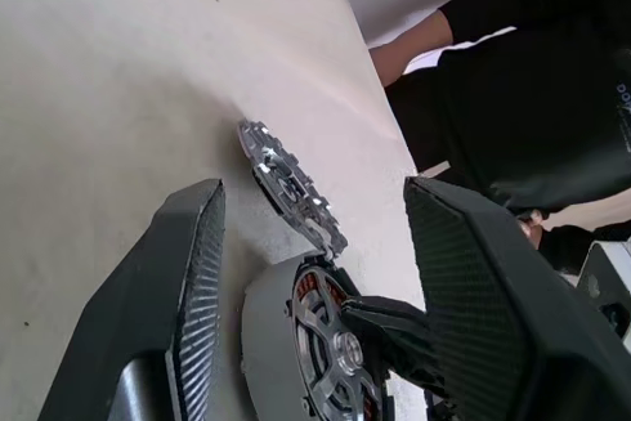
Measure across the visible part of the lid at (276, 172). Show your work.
Real size ~ 8.5 cm
Edges: (240, 122), (337, 255)
Size in the image = sqrt((337 - 240)**2 + (255 - 122)**2) = 165 px
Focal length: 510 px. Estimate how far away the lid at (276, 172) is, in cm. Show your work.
Depth = focal length * real size / size in the image = 510 * 8.5 / 165 = 26.3 cm
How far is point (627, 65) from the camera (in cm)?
79.4
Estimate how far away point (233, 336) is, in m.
0.207
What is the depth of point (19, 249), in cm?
13.7
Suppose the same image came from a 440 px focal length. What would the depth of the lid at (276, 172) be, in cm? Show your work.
Depth = focal length * real size / size in the image = 440 * 8.5 / 165 = 22.7 cm
